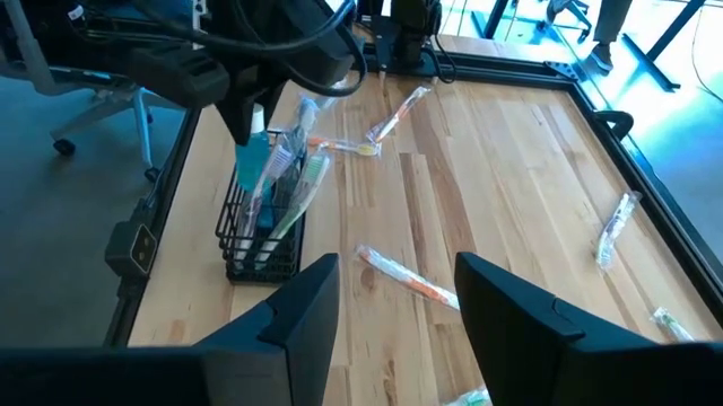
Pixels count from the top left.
(1) What distance separates the toothbrush at pixel (318, 165) from the camera in centimetres?
Solution: 31 centimeters
(2) What's the fingertip-to-target distance if the target is the white cap in centimetres?
Solution: 26 centimeters
(3) Sideways adjustment for the toothbrush at pixel (318, 165) in centimetres?
Solution: left 5 centimeters
